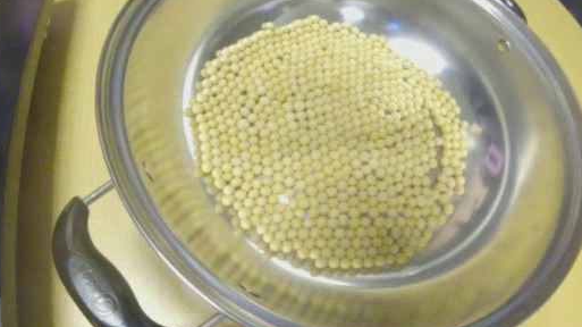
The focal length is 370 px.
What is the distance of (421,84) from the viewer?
25.3 centimetres

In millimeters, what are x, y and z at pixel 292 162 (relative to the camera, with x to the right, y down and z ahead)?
(1, 0, 217)

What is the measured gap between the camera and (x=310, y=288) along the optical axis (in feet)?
0.58

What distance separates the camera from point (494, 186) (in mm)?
219

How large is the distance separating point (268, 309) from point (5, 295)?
0.13 m

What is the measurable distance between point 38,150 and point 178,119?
0.345 ft

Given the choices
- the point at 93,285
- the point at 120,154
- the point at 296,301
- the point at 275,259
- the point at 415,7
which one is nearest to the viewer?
the point at 93,285

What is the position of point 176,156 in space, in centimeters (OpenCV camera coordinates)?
(-6.3, -0.5, 19.4)

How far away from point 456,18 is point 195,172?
23.0 cm

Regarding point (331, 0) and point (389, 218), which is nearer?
point (389, 218)

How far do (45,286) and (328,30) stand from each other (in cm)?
28.1

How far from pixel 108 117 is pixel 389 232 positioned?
0.548ft

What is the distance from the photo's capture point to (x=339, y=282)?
0.19 metres

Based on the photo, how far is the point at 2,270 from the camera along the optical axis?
0.13 metres

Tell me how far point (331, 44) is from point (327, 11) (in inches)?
1.32

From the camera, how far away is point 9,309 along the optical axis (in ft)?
0.41

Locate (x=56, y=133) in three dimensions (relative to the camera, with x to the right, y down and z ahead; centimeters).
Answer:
(-15.8, -2.7, 21.2)

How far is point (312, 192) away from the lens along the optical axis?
21.1cm

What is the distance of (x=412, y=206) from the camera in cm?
21.6

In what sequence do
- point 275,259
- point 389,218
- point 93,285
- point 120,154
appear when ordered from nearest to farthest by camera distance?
point 93,285, point 120,154, point 275,259, point 389,218

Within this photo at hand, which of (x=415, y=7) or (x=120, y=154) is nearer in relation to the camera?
(x=120, y=154)

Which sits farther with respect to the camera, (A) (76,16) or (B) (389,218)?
(A) (76,16)

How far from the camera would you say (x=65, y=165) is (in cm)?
20.3
